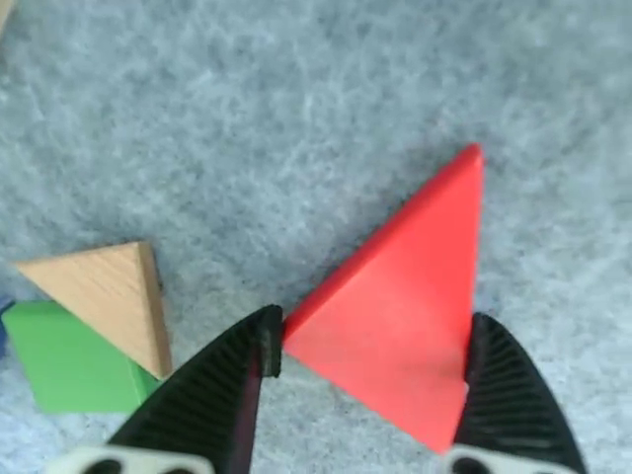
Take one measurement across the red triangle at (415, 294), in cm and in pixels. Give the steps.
Actual span ~ 3.5 cm
Edges: (319, 286), (471, 299)
Span in pixels = sqrt((471 - 319)**2 + (299 - 286)**2) = 153 px
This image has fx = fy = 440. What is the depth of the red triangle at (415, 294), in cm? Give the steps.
Depth = focal length * actual span / span in pixels = 440 * 3.5 / 153 = 10.1 cm
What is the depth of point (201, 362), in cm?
9.5
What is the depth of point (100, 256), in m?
0.11
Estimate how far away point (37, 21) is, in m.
0.09
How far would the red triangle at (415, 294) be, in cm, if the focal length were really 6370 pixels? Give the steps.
Depth = focal length * actual span / span in pixels = 6370 * 3.5 / 153 = 145.7 cm
